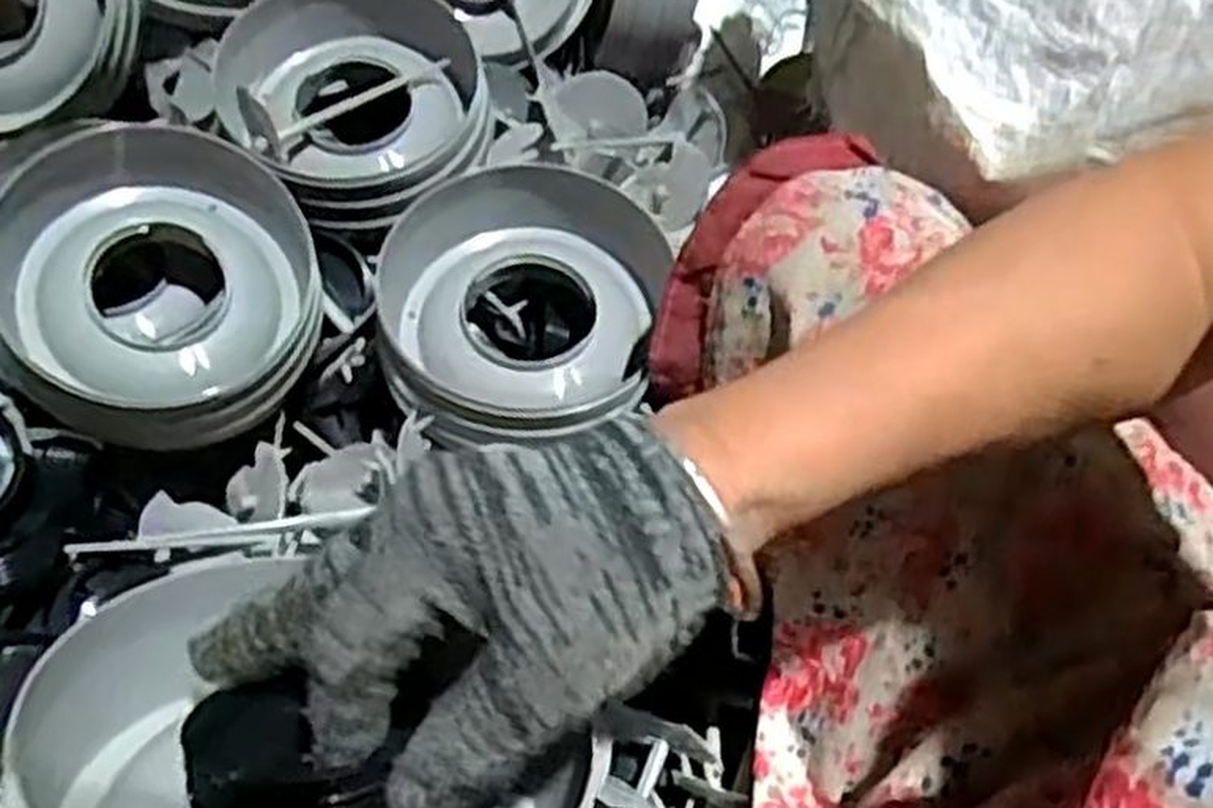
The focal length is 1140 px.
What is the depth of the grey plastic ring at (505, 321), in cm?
60.3
